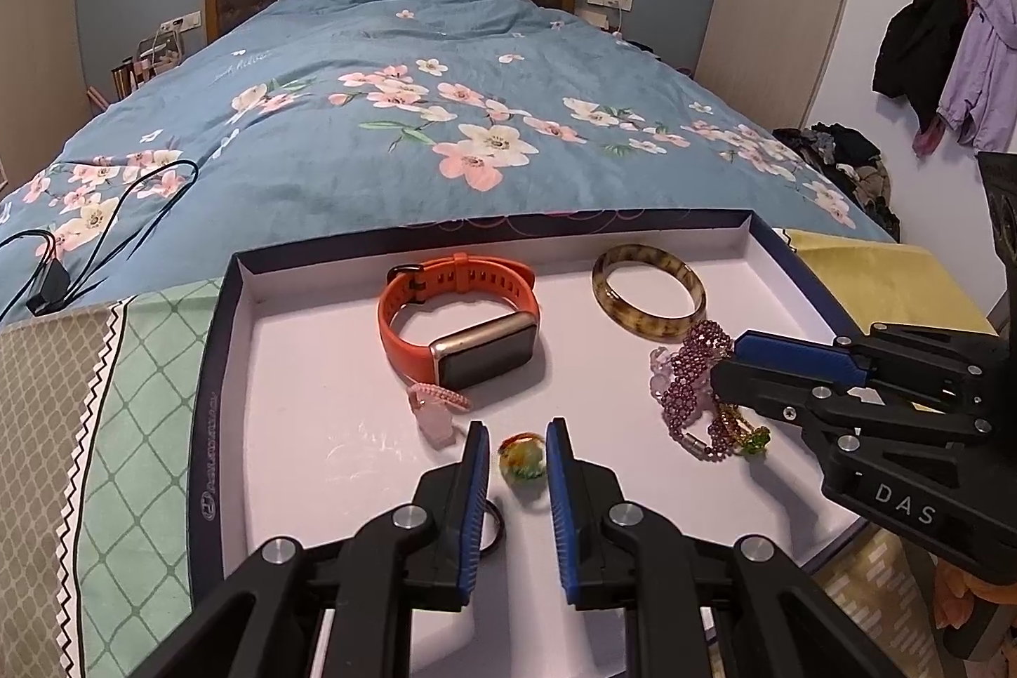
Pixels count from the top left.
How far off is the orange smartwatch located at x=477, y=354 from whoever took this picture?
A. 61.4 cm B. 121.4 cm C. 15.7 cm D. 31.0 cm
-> C
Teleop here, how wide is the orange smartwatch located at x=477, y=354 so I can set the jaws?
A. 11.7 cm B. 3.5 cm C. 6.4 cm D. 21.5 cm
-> C
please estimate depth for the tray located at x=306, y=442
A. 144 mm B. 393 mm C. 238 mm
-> A
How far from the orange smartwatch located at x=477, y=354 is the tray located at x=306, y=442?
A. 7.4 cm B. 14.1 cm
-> A
